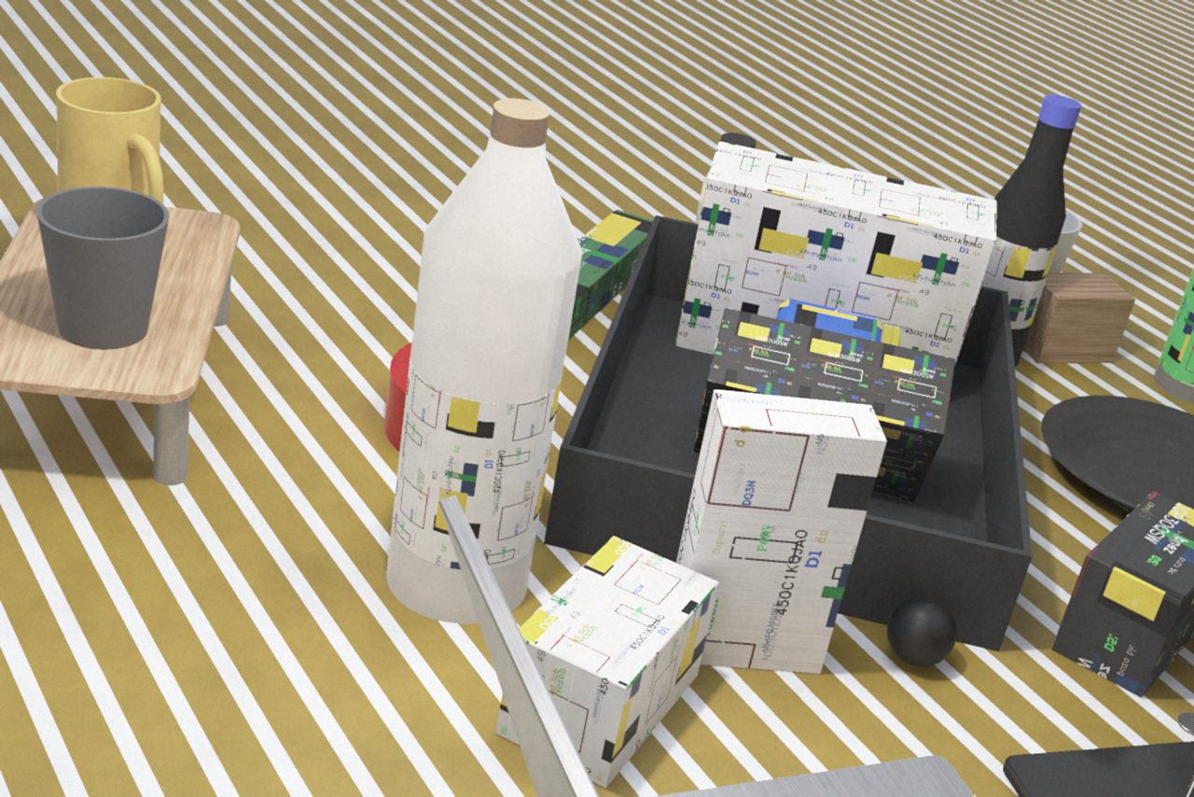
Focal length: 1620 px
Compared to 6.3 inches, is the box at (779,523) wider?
Nope
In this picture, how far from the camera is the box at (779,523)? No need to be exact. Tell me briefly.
The camera is 36 inches from the box at (779,523).
